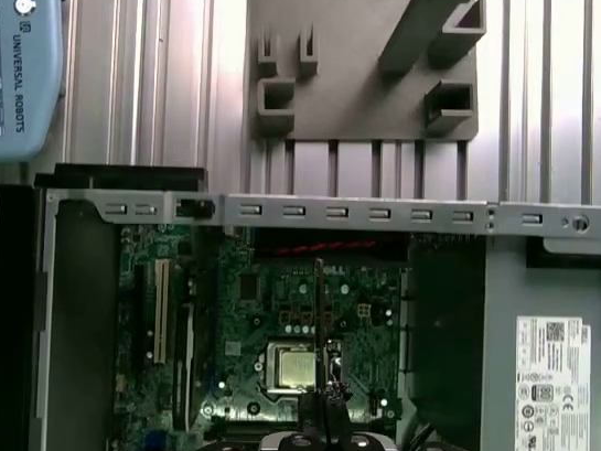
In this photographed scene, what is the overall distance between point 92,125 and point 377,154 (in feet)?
0.855

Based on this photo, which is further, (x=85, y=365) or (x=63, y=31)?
(x=63, y=31)

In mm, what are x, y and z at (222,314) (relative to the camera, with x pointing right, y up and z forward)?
(-68, -77, 375)

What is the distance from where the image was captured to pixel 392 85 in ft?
1.310

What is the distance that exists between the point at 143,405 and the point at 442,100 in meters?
0.367

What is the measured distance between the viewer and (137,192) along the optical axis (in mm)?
221

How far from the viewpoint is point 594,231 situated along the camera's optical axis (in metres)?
0.233

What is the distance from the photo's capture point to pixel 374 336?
0.380 meters

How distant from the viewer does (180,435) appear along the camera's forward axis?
36.6 cm

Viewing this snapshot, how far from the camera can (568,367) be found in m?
0.241

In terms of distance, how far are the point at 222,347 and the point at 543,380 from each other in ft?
0.797

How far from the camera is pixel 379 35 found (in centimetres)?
40.0

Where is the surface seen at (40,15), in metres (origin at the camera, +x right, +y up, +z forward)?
(-0.211, 0.170, 0.352)

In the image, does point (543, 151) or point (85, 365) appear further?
point (543, 151)

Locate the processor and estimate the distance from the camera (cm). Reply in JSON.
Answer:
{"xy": [294, 367], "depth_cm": 36.9}

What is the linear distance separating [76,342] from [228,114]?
229mm

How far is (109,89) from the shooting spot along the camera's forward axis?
1.295 ft
